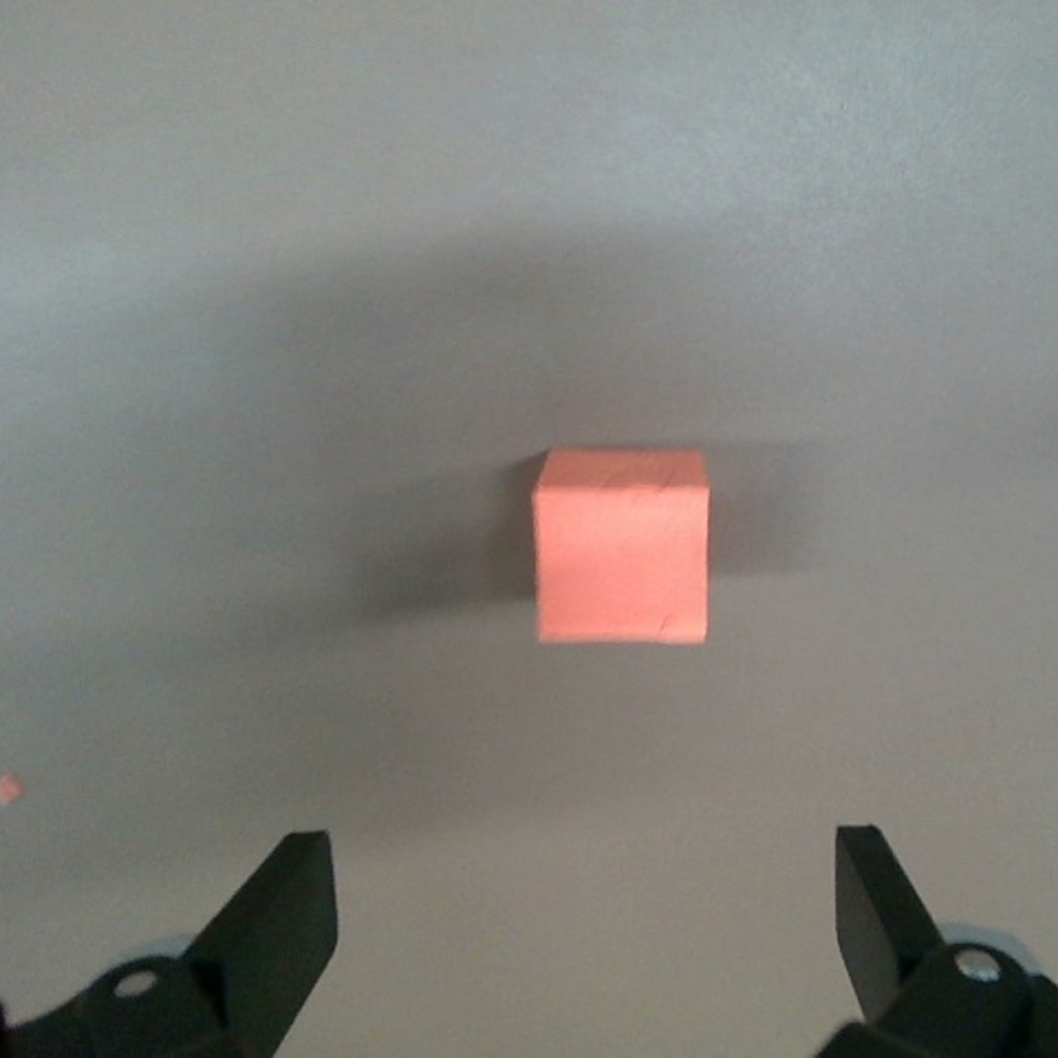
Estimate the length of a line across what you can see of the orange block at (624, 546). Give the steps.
True span ≈ 6.4 cm
Edge pixels: (532, 546), (710, 546)
Apparent span = 710 - 532 = 178 px
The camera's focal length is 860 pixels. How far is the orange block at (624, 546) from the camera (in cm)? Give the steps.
Depth = focal length × true span / apparent span = 860 × 6.4 / 178 = 30.9 cm
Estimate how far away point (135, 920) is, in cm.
44.9
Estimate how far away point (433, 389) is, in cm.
34.9
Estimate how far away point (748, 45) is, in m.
0.304
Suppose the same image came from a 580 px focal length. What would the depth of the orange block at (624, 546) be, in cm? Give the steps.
Depth = focal length × true span / apparent span = 580 × 6.4 / 178 = 20.9 cm
